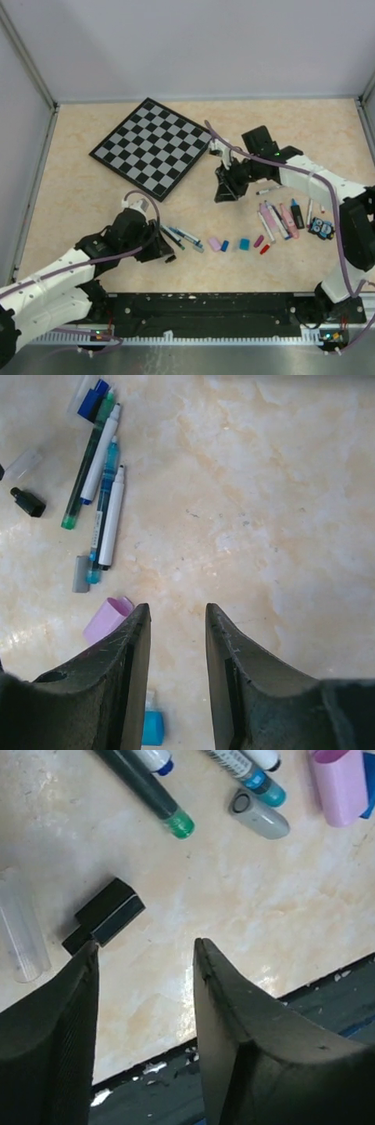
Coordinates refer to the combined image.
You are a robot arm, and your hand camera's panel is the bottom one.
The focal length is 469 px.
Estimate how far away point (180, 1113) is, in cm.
27.0
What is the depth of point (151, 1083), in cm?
24.3
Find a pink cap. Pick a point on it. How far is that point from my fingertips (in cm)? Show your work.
Where the fingertips would meet: pixel (150, 950), depth ≈ 14.9 cm
Pink cap: pixel (337, 778), depth ≈ 21.1 cm
Forward = object depth - fingertip depth = 21.1 - 14.9 = 6.2 cm
Right of the fingertips ≈ 8.5 cm
Down from the fingertips ≈ -7.0 cm
Total distance = √(forward² + right² + down²) = √(6.2² + 8.5² + (-7.0)²) = 12.6 cm
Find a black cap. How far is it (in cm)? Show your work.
Position in the image: (104, 915)
Opposite edges: (67, 950), (134, 889)
Span in pixels = √((134 - 67)² + (950 - 889)²) = 91 px
Actual span ≈ 3.3 cm
Distance from the camera = focal length · actual span / span in pixels = 469 · 3.3 / 91 = 17.0 cm
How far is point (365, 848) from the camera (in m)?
0.279
